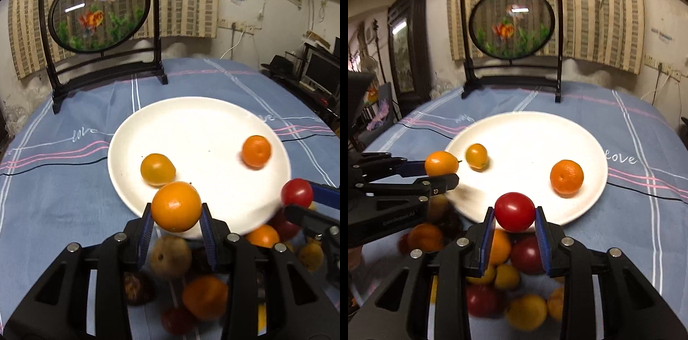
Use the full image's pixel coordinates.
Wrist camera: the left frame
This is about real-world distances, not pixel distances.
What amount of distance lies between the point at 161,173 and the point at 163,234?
6.8 cm

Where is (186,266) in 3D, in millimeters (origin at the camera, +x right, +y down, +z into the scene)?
(14, 85, 122)

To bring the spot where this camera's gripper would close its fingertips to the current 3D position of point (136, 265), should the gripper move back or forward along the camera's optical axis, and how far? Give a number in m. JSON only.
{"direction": "back", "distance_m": 0.068}

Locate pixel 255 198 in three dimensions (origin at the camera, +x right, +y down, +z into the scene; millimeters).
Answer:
(108, 37, 182)

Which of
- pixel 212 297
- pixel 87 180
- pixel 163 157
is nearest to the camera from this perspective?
pixel 212 297

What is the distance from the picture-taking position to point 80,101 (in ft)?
1.216

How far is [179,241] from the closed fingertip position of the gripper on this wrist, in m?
0.032

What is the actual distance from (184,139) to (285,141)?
20.4cm

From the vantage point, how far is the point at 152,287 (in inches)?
4.85

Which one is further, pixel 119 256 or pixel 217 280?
pixel 217 280

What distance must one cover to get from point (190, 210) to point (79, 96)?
1.582 feet

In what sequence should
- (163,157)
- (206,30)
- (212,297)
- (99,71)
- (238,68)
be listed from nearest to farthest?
(212,297)
(163,157)
(99,71)
(238,68)
(206,30)

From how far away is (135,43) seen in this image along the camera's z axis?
2.653 feet

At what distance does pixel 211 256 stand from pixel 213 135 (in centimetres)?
21.6

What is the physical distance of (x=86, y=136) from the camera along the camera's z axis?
0.262 metres

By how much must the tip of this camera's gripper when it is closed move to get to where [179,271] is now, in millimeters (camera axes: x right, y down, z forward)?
(3, 57, -12)

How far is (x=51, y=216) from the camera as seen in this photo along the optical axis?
0.175m

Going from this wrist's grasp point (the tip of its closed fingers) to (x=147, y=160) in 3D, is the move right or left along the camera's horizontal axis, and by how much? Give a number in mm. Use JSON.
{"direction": "left", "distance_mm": 30}

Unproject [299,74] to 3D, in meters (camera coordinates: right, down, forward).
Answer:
(1.258, -0.925, 0.965)

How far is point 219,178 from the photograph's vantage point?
0.207 m

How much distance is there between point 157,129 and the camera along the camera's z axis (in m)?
0.265

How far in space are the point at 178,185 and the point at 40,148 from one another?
322 mm

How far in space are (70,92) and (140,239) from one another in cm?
58.1

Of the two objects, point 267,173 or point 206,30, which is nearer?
point 267,173

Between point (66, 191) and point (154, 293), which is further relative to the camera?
point (66, 191)

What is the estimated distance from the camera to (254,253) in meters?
0.064

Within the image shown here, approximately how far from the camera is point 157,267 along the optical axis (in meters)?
0.126
